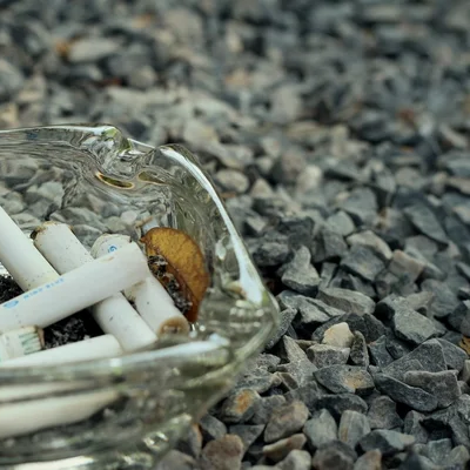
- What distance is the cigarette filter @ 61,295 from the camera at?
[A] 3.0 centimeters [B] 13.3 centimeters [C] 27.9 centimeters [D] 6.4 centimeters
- [C] 27.9 centimeters
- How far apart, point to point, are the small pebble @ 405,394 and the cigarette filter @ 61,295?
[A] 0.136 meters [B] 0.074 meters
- [B] 0.074 meters
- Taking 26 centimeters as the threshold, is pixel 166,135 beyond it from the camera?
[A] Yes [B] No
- [A] Yes
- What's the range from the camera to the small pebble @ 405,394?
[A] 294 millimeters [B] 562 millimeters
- [A] 294 millimeters
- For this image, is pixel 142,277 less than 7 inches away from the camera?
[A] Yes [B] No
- [B] No
